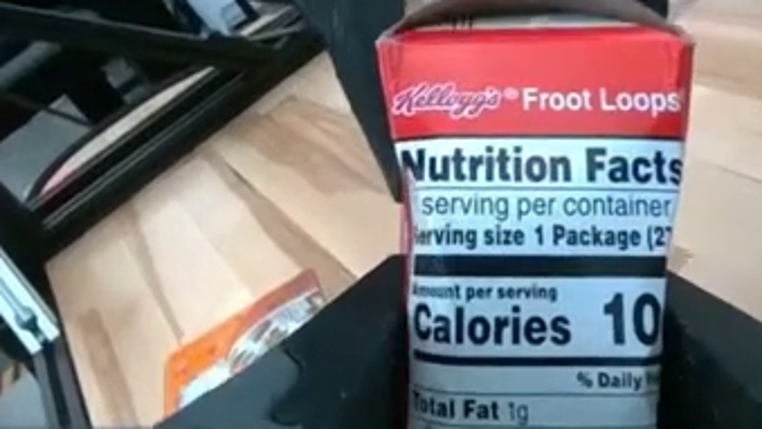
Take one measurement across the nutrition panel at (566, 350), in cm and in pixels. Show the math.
True size ≈ 2.9 cm
Opposite edges: (412, 350), (659, 350)
Size in pixels = 659 − 412 = 247 px
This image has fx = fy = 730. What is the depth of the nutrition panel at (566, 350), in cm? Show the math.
Distance from the camera = focal length × true size / size in pixels = 730 × 2.9 / 247 = 8.6 cm
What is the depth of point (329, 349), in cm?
7.3
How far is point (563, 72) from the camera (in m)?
0.085
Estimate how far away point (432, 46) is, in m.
0.087
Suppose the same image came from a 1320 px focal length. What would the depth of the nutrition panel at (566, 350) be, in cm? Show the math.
Distance from the camera = focal length × true size / size in pixels = 1320 × 2.9 / 247 = 15.5 cm
